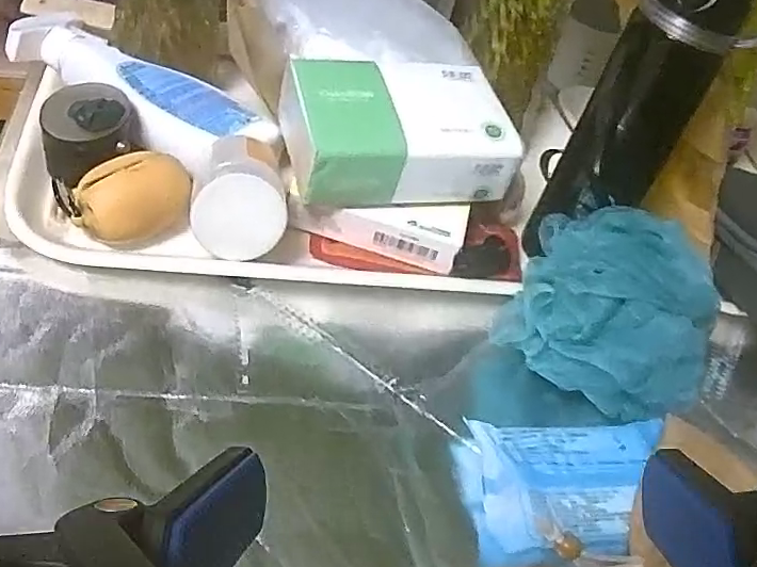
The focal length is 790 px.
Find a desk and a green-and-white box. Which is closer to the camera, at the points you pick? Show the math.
Desk: at (57, 381), depth ≈ 34.5 cm
Green-and-white box: at (397, 131), depth ≈ 43.9 cm
Comparison: 34.5 < 43.9
Closer to the camera: desk
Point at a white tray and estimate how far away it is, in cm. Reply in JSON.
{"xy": [29, 211], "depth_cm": 39.8}
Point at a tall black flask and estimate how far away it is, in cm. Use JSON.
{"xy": [649, 76], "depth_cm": 44.0}
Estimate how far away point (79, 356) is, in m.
0.360
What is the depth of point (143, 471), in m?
0.328
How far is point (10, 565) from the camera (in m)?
0.079
